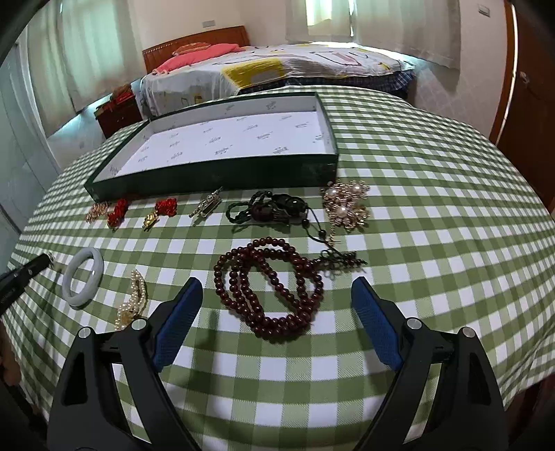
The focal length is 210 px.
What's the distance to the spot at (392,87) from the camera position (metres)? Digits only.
1.023
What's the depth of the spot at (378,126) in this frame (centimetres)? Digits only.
28.4
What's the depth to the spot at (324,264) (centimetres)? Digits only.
14.4
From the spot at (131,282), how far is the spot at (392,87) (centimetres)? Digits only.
153.9
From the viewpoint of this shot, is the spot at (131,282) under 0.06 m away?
No
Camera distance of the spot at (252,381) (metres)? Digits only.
0.097
